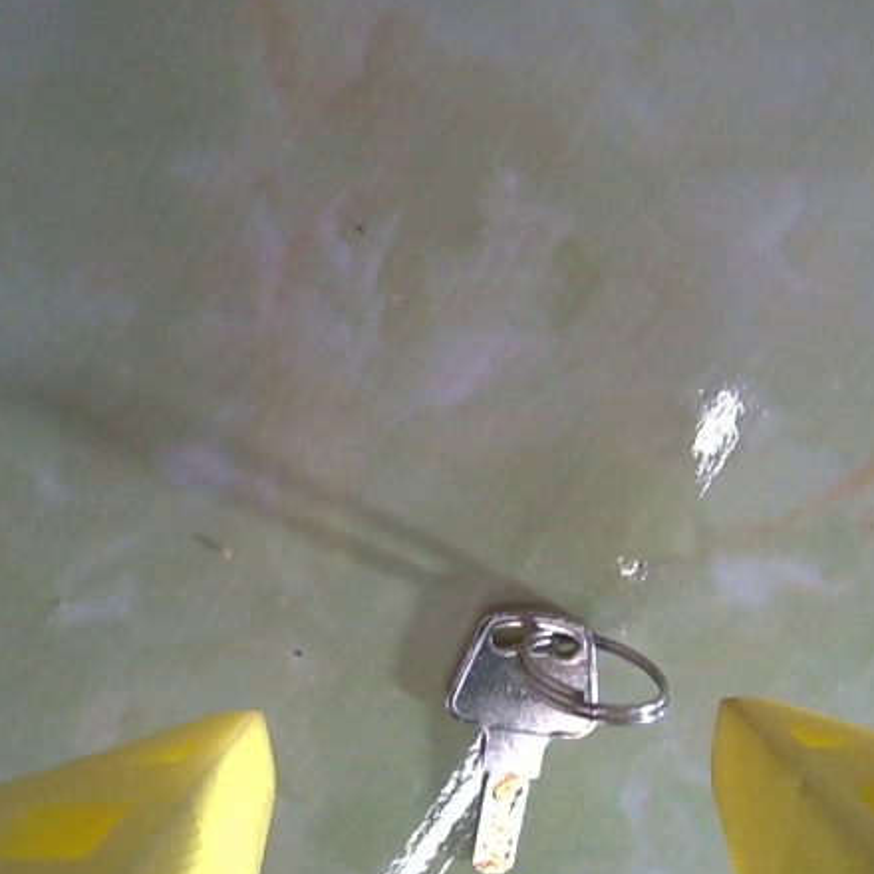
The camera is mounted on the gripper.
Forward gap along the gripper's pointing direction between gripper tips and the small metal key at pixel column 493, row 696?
27 mm
